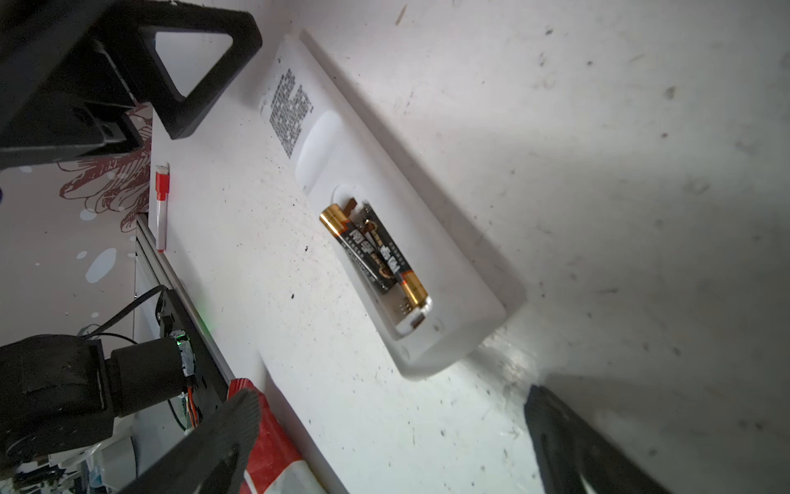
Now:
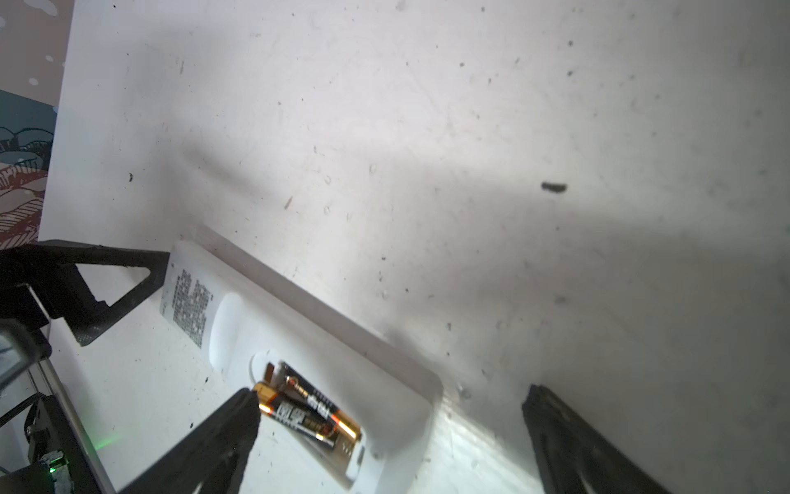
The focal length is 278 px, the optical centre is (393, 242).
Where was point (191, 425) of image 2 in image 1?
[292, 296]
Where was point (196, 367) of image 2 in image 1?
[294, 238]
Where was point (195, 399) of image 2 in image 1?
[295, 270]
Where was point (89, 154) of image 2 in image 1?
[186, 60]
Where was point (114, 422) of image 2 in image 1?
[222, 305]
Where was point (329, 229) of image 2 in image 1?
[460, 23]
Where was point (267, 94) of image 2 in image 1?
out of view
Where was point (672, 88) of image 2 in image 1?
out of view
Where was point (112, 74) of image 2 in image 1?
out of view
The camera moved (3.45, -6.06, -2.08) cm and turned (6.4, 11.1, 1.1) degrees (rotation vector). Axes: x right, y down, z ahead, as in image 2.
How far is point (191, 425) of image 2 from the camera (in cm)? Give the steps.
Match in image 1: (292, 296)
Lens distortion: small, but non-square pixels can throw off triangulation
Estimated depth ≈ 19.1 cm
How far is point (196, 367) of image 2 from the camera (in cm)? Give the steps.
Match in image 1: (294, 238)
Lens distortion: small, but non-square pixels can throw off triangulation
Estimated depth ≈ 19.0 cm
